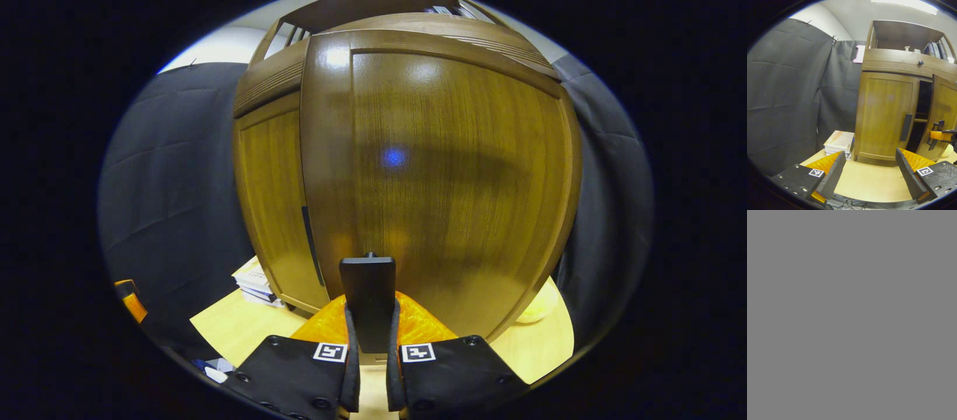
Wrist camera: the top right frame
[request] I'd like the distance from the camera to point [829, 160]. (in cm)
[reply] Point [829, 160] sits about 9.5cm away.
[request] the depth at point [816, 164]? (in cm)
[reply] That's 7.9cm.
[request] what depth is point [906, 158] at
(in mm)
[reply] Close to 80mm.
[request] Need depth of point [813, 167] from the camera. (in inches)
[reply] Looks like 2.8in.
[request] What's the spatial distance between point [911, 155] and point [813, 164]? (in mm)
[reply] That's roughly 120mm.
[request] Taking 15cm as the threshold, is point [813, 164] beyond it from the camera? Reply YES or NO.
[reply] NO.
